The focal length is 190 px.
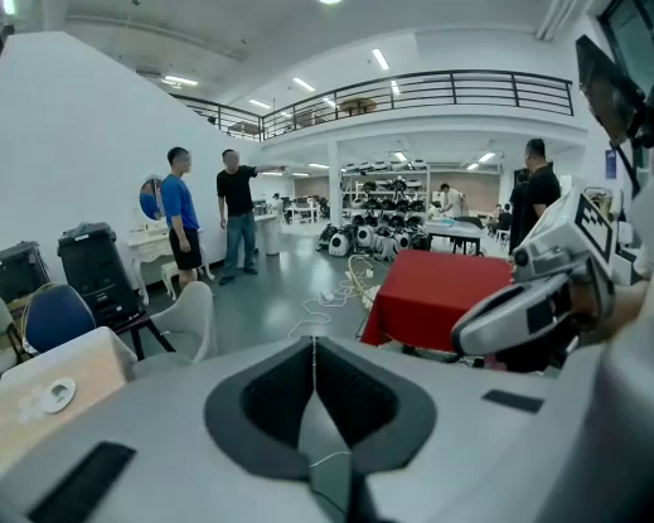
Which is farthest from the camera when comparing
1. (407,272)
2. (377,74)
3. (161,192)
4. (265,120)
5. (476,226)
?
(265,120)

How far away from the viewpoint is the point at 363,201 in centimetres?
433.5

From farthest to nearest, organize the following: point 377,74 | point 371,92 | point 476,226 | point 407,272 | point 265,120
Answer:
point 265,120
point 377,74
point 371,92
point 476,226
point 407,272

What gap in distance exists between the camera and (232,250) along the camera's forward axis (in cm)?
243.8

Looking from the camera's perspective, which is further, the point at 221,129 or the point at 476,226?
the point at 221,129

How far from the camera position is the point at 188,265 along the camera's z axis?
1604 mm

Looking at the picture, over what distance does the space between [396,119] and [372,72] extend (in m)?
2.541

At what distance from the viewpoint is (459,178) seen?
5.089 m

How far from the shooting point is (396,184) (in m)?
3.765

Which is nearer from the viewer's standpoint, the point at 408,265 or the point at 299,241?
the point at 408,265

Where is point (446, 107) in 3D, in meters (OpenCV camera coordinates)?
(2.266, -2.752, 2.535)

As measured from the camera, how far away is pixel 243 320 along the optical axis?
1690mm

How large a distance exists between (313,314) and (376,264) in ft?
5.201

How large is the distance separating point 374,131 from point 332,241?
8.252 feet

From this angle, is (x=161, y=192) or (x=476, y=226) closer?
(x=161, y=192)

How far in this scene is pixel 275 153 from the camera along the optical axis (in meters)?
4.759

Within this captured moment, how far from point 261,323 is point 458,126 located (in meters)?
4.415

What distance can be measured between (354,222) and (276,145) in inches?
123.54

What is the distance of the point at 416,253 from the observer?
3.805 feet

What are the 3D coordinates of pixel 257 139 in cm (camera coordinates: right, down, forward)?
(-206.9, -368.2, 480.5)

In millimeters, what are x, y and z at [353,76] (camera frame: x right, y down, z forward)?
(863, -5292, 3998)

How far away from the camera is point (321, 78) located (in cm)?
417.9

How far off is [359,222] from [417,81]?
134.97 inches
